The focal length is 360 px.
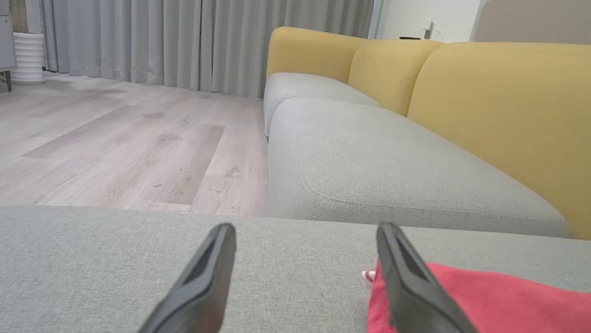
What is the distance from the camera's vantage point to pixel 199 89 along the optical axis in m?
3.612

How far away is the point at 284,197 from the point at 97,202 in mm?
764

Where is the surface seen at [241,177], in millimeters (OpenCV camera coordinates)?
(-229, 50, 1558)

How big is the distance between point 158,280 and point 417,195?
1.619ft

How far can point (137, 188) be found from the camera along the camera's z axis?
131.3cm

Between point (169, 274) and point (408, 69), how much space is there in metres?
1.634

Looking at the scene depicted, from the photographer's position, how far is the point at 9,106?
6.966 ft

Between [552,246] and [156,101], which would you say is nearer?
[552,246]

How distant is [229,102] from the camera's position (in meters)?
3.179

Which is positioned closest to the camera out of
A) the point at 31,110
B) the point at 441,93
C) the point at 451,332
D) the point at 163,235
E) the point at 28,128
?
the point at 451,332

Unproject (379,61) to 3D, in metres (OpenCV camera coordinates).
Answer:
(0.484, -0.604, 2.140)

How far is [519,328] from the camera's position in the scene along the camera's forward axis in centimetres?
20.7

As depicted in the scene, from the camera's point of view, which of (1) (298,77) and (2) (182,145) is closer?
(2) (182,145)

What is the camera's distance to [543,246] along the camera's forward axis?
1.459 ft

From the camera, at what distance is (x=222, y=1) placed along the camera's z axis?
3.408m

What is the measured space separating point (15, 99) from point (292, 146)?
7.473ft

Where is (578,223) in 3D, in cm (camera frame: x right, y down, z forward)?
(58.2, 11.4, 70.7)

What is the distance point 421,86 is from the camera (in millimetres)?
1572

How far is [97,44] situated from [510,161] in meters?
3.602

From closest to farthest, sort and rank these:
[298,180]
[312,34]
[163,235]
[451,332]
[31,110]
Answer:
[451,332], [163,235], [298,180], [31,110], [312,34]

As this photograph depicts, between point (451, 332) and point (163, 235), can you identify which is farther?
point (163, 235)

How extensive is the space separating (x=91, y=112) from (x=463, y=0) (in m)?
2.194

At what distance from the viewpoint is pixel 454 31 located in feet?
6.444
